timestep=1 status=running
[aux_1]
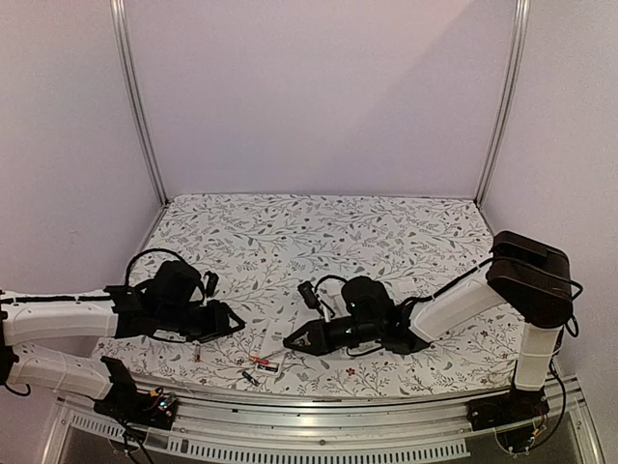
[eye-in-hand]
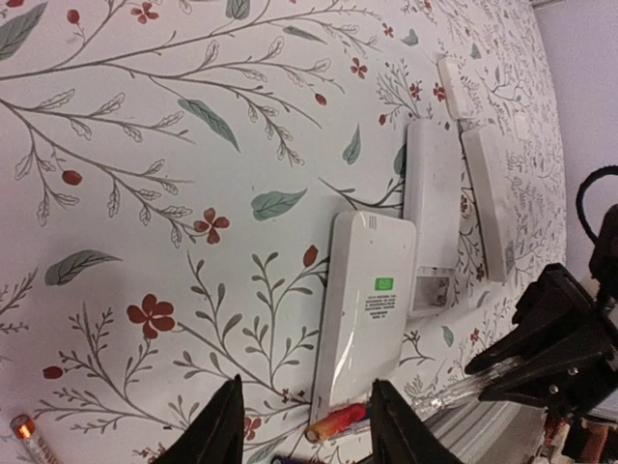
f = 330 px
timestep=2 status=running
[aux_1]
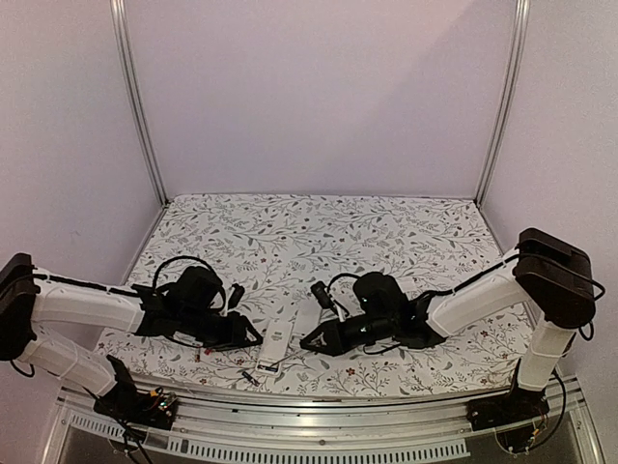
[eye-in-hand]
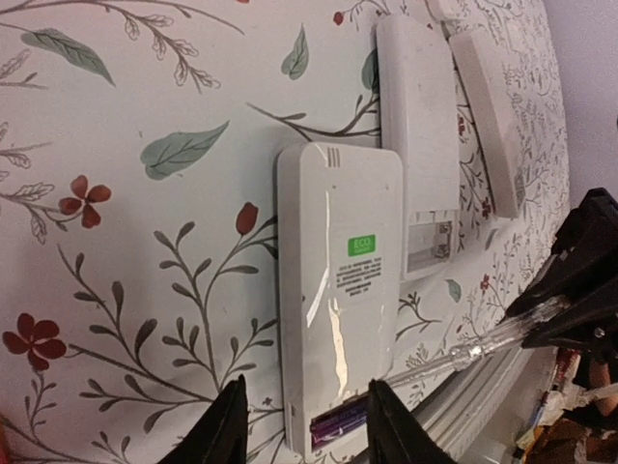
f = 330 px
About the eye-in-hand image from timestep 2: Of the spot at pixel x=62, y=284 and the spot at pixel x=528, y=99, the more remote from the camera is the spot at pixel x=528, y=99.
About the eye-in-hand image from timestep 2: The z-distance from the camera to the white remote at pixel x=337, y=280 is 116 mm.
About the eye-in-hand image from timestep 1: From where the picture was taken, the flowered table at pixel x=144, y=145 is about 120 mm away.
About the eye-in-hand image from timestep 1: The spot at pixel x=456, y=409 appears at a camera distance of 271 mm.
